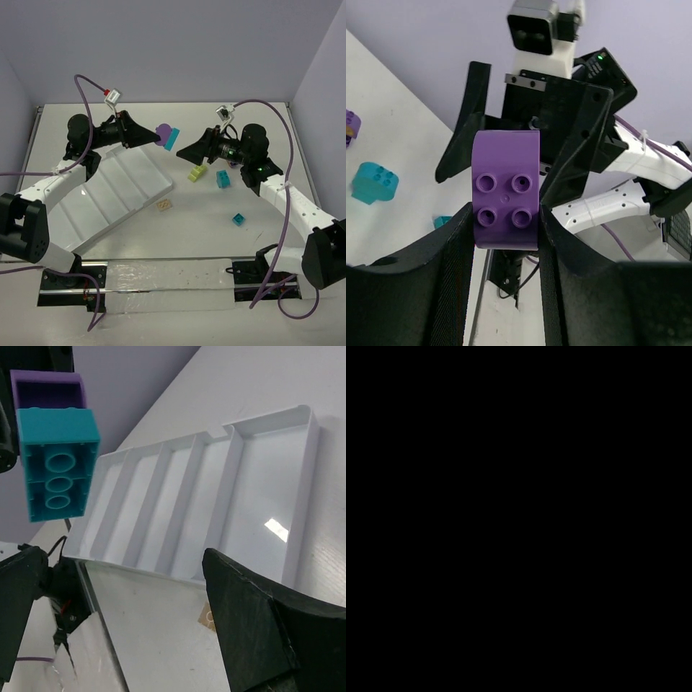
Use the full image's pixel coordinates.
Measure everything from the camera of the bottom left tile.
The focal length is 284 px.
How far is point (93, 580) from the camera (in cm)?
60.0
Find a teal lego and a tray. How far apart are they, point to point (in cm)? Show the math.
Teal lego: at (56, 474), depth ≈ 12.9 cm
Tray: at (303, 483), depth ≈ 35.2 cm
Offset in the image plane ≈ 25.0 cm
Depth offset = 35.2 - 12.9 = 22.3 cm
Distance = √(offset in the image plane² + depth offset²) = √(25.0² + 22.3²) = 33.5 cm
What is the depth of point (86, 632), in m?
0.538
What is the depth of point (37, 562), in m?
0.144
